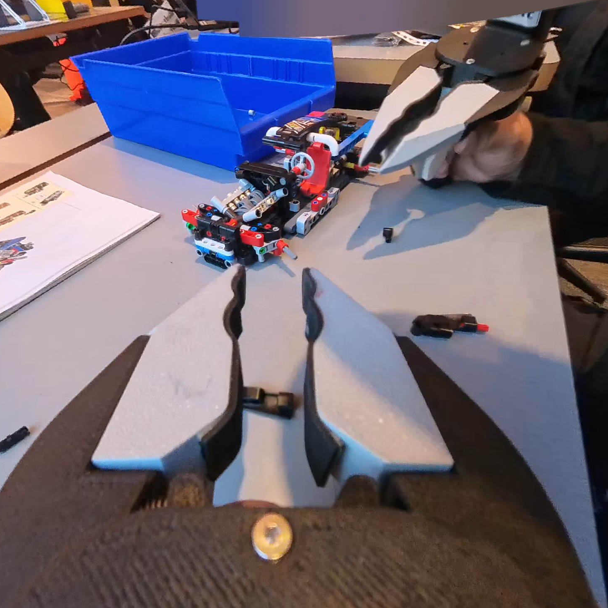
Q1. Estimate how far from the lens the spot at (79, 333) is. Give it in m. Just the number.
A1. 0.227

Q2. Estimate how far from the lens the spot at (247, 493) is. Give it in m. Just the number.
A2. 0.161

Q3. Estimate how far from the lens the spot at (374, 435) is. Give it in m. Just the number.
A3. 0.070

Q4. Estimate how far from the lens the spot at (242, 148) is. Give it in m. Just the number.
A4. 0.366

